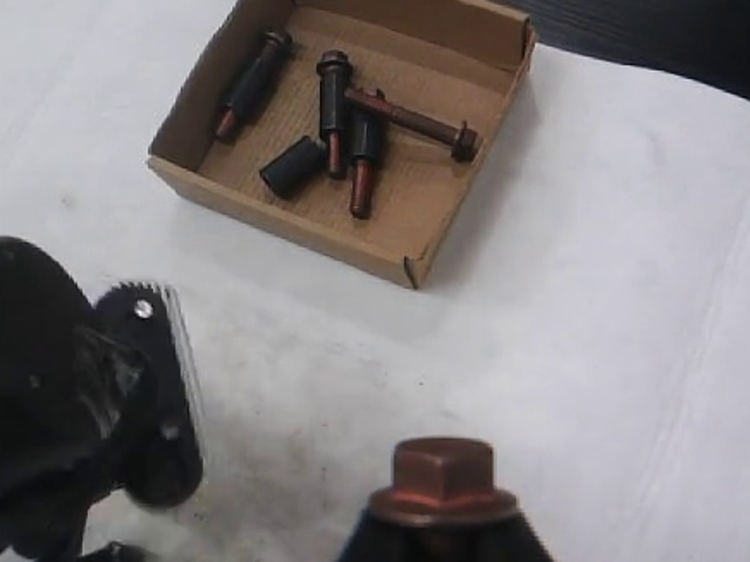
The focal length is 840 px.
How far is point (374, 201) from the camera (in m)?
0.462
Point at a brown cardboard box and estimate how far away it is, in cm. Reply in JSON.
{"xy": [444, 52], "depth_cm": 48.8}
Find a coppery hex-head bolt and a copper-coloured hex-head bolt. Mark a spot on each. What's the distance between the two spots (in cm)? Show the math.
Coppery hex-head bolt: pixel (332, 69), depth ≈ 47.4 cm
Copper-coloured hex-head bolt: pixel (444, 475), depth ≈ 11.2 cm
Gap across the image ≈ 17.8 cm
Depth gap = 47.4 − 11.2 = 36.2 cm
Straight-line distance = √(gap across the image² + depth gap²) = √(17.8² + 36.2²) = 40.3 cm
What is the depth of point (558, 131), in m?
0.469
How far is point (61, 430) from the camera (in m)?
0.228
